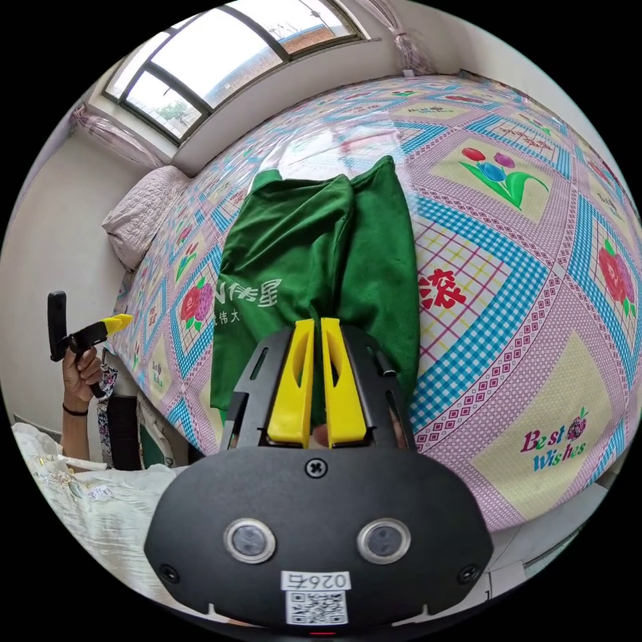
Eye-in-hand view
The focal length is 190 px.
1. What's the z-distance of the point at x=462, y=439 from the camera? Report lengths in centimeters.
I'd say 11.5 cm.
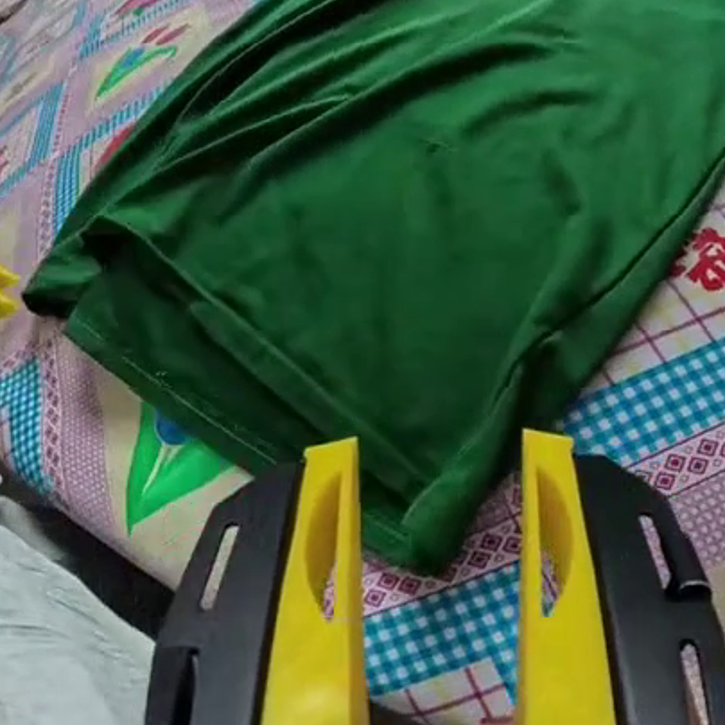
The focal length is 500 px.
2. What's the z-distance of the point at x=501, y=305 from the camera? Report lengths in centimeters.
I'd say 23.9 cm.
